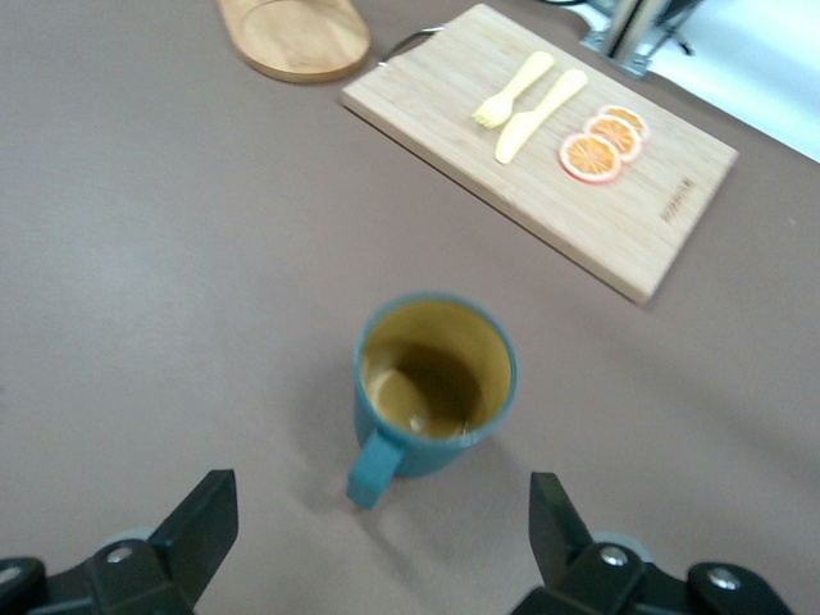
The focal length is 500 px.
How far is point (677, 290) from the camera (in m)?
0.419
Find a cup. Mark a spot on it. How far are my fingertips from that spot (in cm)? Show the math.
Where the fingertips would meet: pixel (382, 500), depth: about 16.4 cm
Cup: pixel (436, 372), depth: about 34.2 cm
Forward = object depth - fingertip depth = 34.2 - 16.4 = 17.8 cm
Right of the fingertips: about 2.6 cm
Down from the fingertips: about -2.2 cm
Total distance = sqrt(forward^2 + right^2 + down^2) = sqrt(17.8^2 + 2.6^2 + (-2.2)^2) = 18.1 cm
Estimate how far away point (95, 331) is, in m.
0.327
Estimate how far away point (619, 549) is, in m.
0.105
